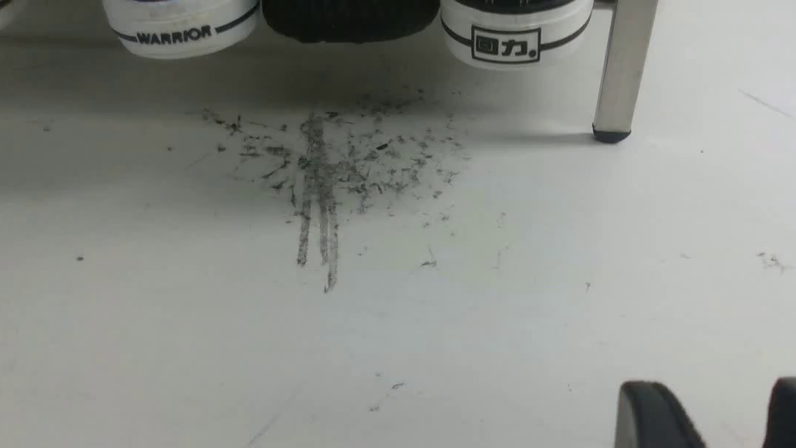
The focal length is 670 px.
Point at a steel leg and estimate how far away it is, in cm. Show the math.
Position in the image: (629, 50)
Endpoints: (604, 65), (642, 74)
Size in pixels = √((642 - 604)² + (74 - 65)²) = 39 px
Real size ≈ 2.1 cm
Distance = focal length · real size / size in pixels = 670 · 2.1 / 39 = 36.1 cm
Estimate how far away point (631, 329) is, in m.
0.287
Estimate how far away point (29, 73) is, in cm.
43.5
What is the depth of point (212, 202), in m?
0.345
